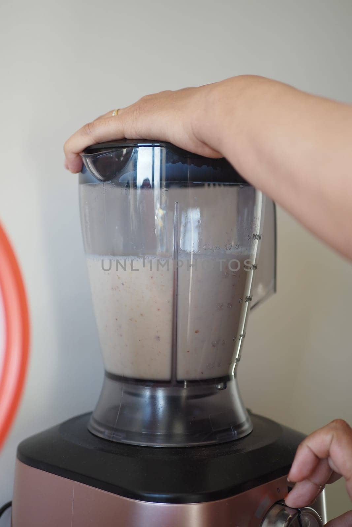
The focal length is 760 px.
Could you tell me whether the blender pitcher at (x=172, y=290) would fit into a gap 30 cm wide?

Yes

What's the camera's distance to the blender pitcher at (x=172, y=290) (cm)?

Around 62.2 cm.

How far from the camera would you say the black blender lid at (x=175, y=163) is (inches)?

It's 23.9 in away.

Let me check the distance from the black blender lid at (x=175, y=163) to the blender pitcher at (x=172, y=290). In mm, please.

I'd say 103 mm.

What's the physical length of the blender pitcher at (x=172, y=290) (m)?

0.249 m or so.

